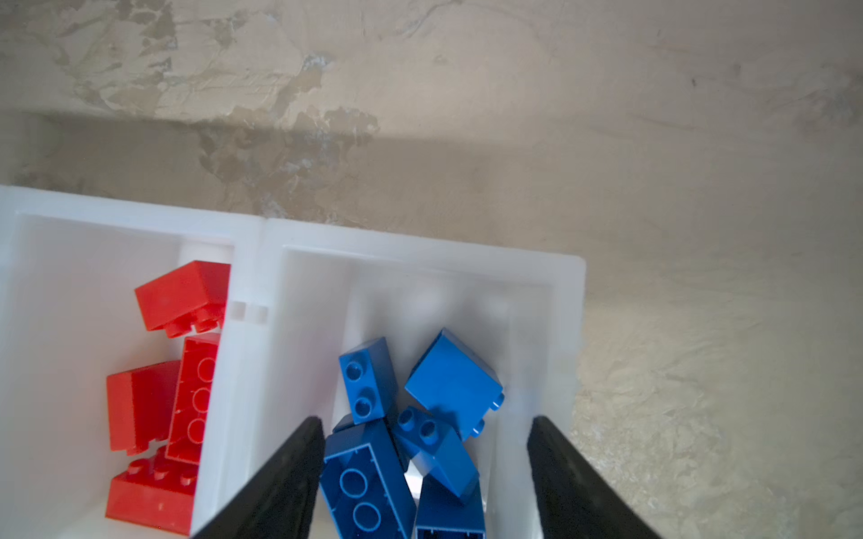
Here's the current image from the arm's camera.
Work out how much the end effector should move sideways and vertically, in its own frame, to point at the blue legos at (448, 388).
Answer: 10 millimeters to the right / 29 millimeters down
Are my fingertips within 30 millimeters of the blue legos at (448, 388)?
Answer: No
